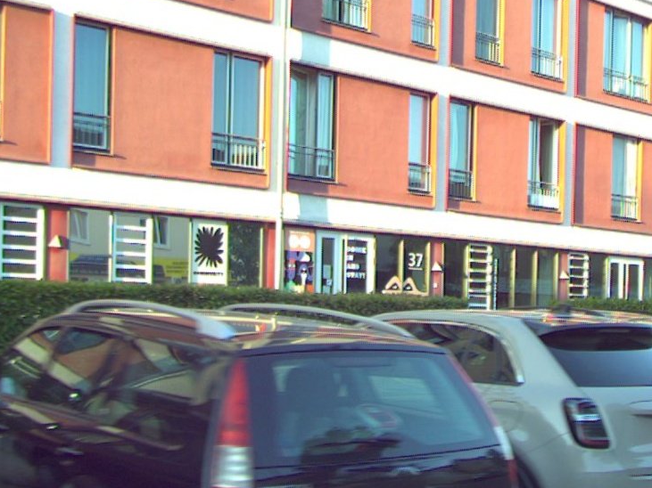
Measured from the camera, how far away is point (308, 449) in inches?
151

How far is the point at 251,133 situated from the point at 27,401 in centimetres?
1539

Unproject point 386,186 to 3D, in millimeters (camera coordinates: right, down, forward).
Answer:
(1441, -1316, 21400)

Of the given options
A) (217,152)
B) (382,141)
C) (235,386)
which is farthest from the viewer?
(382,141)

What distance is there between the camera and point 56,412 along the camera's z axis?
4.13 metres

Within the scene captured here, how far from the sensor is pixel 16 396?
4.71 meters

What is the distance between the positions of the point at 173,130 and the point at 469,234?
872 centimetres

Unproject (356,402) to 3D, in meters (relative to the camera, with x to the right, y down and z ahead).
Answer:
(0.12, 0.64, 3.66)

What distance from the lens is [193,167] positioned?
1827 cm

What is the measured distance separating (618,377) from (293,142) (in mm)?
15535

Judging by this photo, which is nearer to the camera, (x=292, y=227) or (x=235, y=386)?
(x=235, y=386)

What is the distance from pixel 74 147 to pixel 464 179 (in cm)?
1055

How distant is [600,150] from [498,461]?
2380 centimetres

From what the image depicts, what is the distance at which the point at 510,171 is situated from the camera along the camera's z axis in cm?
2407

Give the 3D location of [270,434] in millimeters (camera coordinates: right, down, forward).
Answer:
(-213, 695, 3289)

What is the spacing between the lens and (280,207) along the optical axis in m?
19.6

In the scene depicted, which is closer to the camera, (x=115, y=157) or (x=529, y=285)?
(x=115, y=157)

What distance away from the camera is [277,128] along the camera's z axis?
19403mm

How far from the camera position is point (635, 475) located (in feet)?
15.3

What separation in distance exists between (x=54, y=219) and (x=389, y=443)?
14.4m

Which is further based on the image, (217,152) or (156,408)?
(217,152)

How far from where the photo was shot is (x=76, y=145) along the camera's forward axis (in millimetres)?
16960

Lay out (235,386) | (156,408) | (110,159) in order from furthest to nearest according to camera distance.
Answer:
(110,159), (156,408), (235,386)
